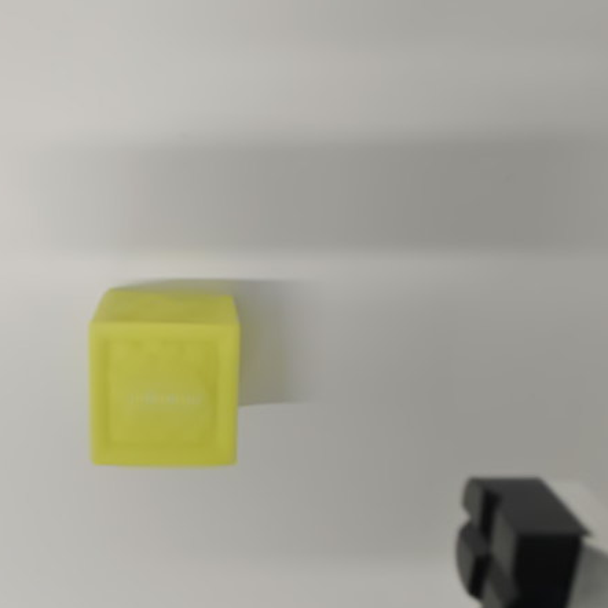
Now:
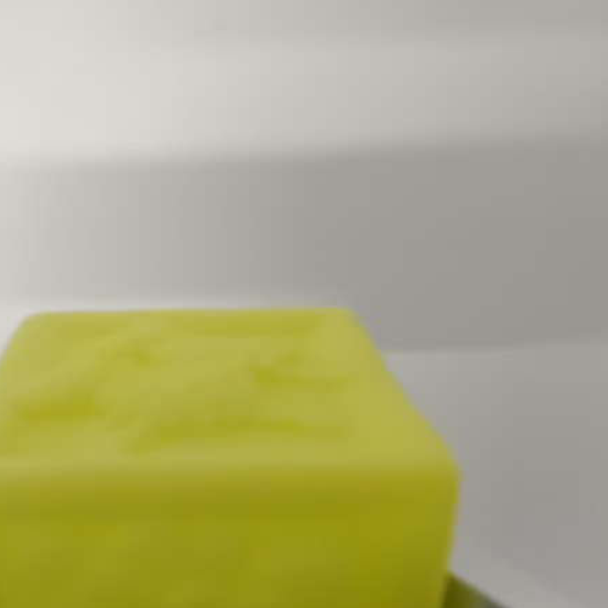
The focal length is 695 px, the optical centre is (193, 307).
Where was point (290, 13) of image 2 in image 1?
[237, 154]
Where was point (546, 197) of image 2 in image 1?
[414, 281]
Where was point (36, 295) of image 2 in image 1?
[54, 339]
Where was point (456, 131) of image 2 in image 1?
[350, 234]
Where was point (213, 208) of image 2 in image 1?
[183, 281]
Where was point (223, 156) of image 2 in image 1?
[191, 246]
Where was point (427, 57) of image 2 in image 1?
[330, 185]
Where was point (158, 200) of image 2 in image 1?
[145, 275]
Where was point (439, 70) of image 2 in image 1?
[338, 194]
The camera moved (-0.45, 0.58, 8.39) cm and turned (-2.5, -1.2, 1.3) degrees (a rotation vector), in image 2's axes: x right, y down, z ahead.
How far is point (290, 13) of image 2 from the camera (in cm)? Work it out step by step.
Match in image 1: (237, 154)
Lens distortion: small
With the camera's turn undone = (237, 154) rotated by (2.5, 1.2, -1.3) degrees = (248, 120)
Disparity in y = 120 − 13 = 107 px
Pixels from centre = 120 − 307 = -187 px
Depth = (focal length × move down − pixels from centre × move ahead) / disparity = (695 × 0.58 − (-187) × 8.39) / 107 = (403.1 − (-1568.93)) / 107 = 1972.03 / 107 = 18.4 cm
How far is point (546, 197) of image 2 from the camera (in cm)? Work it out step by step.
Match in image 1: (414, 281)
Lens distortion: small
With the camera's turn undone = (414, 281) rotated by (2.5, 1.2, -1.3) degrees = (430, 245)
Disparity in x = 430 − 546 = -116 px
Pixels from centre = 430 − 193 = 237 px
Depth = (focal length × move right − pixels from centre × move ahead) / disparity = (695 × (-0.45) − 237 × 8.39) / (-116) = (-312.75 − 1988.43) / (-116) = -2301.18 / (-116) = 19.8 cm
